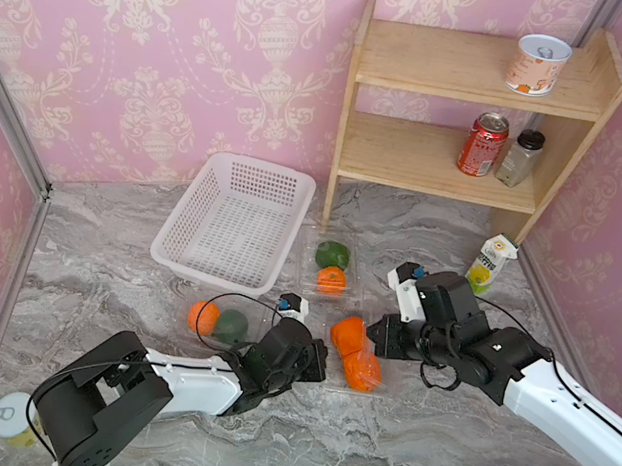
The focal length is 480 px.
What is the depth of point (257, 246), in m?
1.095
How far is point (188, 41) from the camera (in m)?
0.964
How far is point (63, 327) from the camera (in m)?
0.976
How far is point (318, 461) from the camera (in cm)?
81.9
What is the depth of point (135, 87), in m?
1.049
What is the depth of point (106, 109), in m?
1.088
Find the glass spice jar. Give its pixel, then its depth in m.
(518, 164), 0.891 m
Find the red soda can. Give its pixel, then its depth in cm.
(481, 145), 88.3 cm
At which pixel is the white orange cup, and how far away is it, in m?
(538, 61), 0.718 m
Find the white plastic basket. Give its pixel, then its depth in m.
(238, 221), 1.142 m
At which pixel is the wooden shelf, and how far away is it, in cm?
(376, 153), 99.7 cm
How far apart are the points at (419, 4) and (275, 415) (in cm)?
80.7
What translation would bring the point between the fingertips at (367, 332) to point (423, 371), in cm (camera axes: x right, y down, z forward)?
5.5, 3.4, -11.0
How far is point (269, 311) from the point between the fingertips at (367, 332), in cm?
17.2
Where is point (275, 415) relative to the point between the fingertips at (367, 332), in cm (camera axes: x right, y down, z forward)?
-15.3, 15.9, 5.1
